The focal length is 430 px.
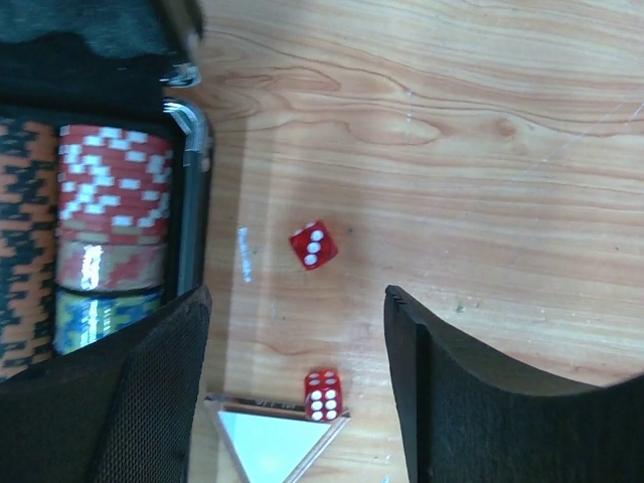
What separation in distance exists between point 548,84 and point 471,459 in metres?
0.191

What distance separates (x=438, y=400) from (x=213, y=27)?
179 mm

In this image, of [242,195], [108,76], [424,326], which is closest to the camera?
[424,326]

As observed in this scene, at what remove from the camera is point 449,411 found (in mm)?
79

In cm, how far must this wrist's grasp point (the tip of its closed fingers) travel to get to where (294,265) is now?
5.9

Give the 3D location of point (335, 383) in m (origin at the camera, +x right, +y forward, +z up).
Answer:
(0.006, 0.202, -0.066)

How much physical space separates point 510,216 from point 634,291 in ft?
0.252

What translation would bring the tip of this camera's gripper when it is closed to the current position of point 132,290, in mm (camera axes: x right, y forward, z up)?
(-63, 12, 0)

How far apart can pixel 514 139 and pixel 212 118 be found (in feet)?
0.464

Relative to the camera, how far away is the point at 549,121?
0.205m

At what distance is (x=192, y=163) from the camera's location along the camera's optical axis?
16.4 centimetres

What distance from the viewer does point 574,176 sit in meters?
0.209

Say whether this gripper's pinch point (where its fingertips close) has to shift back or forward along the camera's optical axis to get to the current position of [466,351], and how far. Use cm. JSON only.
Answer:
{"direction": "back", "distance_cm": 6.0}

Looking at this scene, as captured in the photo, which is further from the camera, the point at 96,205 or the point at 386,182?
the point at 386,182

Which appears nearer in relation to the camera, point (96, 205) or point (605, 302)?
point (96, 205)

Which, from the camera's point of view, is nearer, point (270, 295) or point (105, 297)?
point (105, 297)

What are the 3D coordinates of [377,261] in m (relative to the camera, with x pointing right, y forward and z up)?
(0.027, 0.209, -0.009)

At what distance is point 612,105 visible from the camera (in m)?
0.206

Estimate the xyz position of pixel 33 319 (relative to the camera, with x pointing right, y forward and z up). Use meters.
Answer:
(-0.113, 0.166, -0.030)

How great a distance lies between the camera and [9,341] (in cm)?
16.1

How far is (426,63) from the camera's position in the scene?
198 mm

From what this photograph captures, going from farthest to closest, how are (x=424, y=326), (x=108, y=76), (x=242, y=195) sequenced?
(x=242, y=195), (x=108, y=76), (x=424, y=326)

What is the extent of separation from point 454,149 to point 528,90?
4.4cm

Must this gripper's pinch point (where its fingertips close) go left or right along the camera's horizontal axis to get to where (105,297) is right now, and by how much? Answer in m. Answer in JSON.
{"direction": "left", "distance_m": 0.072}

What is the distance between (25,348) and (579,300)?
0.250 m

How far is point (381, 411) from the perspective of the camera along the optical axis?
0.220 meters

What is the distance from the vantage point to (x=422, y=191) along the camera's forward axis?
0.676 feet
